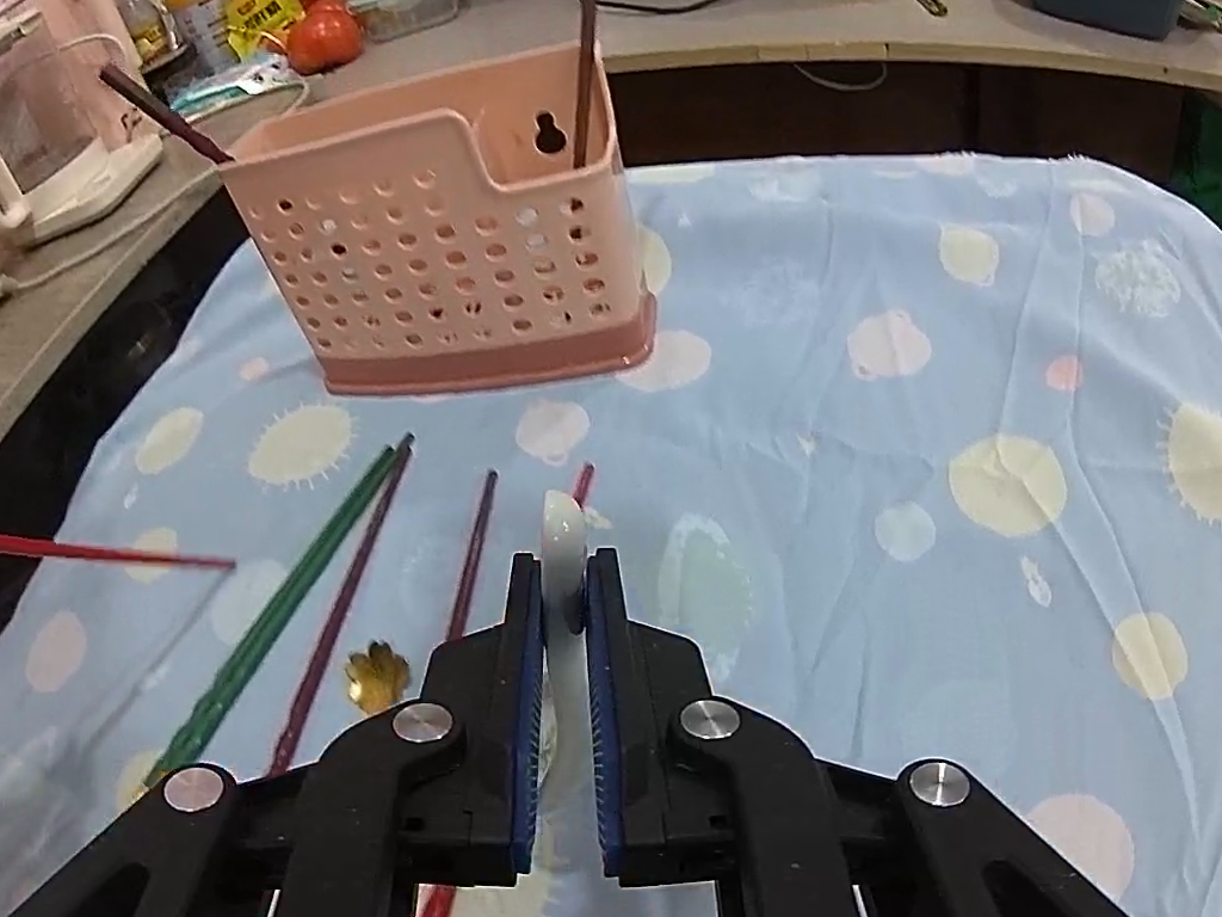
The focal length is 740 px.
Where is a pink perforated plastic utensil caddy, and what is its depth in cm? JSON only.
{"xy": [426, 220], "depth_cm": 31.2}
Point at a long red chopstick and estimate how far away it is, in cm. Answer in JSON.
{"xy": [346, 592], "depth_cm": 29.8}
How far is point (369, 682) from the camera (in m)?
0.260
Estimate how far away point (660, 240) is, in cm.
40.8
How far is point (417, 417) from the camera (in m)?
0.371
